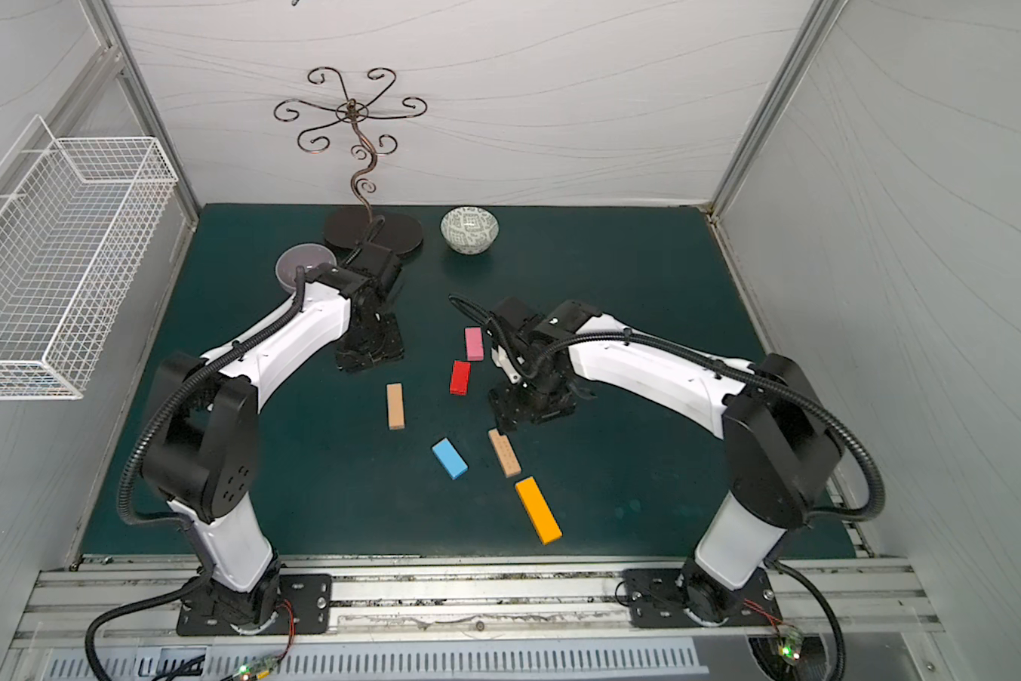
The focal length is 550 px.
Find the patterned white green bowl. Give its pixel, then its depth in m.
(468, 229), 1.189 m
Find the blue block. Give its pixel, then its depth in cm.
(451, 460), 87.2 cm
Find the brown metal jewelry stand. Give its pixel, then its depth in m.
(394, 232), 1.179 m
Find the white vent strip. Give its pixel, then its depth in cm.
(395, 658), 71.6 cm
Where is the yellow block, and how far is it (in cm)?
(547, 529), 80.8 cm
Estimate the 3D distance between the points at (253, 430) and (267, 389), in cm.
4.2
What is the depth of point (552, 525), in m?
0.810
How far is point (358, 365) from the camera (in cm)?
79.8
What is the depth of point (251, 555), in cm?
61.6
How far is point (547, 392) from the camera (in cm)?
72.2
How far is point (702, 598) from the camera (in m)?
0.661
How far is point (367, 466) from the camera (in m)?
0.883
